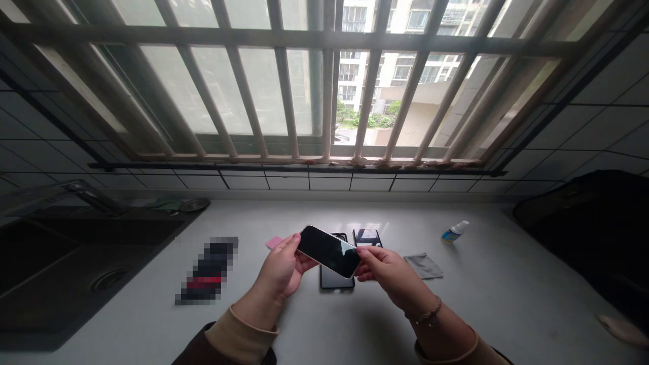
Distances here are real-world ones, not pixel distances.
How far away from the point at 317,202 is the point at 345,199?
0.345 ft

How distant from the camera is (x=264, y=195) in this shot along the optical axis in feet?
2.01

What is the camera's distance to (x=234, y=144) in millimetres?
514

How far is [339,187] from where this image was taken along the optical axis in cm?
109.8

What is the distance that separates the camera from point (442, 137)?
73.2 centimetres

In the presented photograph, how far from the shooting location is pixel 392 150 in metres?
0.51

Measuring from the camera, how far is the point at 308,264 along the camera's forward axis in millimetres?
340

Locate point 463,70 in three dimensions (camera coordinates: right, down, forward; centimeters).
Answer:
(30.3, -33.9, 36.7)

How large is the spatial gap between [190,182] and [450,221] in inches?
44.14

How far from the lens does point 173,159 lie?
52.6 centimetres

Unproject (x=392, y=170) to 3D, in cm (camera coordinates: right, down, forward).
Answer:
(21.3, -5.8, 55.3)

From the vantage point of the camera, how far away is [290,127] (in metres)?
0.46

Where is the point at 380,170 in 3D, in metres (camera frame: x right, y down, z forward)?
(0.173, -0.060, 0.549)

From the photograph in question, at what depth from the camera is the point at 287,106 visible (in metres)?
0.42

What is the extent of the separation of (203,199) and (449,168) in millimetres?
910

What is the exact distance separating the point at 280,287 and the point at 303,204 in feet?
1.21
